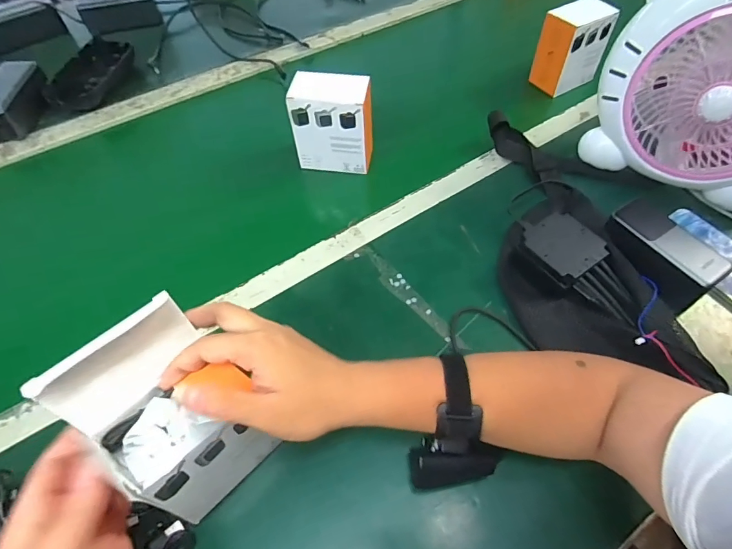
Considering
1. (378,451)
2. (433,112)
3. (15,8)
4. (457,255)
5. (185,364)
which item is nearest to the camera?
(185,364)

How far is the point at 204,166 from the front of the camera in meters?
0.93

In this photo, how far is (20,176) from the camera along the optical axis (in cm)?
76.8

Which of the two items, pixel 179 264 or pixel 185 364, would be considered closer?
pixel 185 364

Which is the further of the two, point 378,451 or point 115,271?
point 115,271

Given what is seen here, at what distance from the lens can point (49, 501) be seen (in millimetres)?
266

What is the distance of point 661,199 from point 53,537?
2.385 ft

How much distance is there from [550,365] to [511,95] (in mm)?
549

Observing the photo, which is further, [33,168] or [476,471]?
[33,168]

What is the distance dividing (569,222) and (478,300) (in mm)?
141

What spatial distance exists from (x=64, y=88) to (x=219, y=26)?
0.30m

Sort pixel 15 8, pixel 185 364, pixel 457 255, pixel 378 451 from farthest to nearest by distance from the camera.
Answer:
pixel 15 8 → pixel 457 255 → pixel 378 451 → pixel 185 364

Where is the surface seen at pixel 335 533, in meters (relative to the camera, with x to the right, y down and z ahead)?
(-0.026, 0.231, 0.374)

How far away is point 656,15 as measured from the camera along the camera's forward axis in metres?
0.46

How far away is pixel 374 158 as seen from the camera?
665mm

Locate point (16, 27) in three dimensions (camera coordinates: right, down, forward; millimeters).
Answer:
(-620, -439, 820)

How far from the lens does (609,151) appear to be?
1.868ft

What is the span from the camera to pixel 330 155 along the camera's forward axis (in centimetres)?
61.2

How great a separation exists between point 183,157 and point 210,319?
65.7 cm

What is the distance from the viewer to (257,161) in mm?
960

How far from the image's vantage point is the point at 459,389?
0.33 meters

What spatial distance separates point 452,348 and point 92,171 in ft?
2.47

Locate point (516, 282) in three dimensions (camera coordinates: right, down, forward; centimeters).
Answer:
(17.8, 1.0, 48.9)
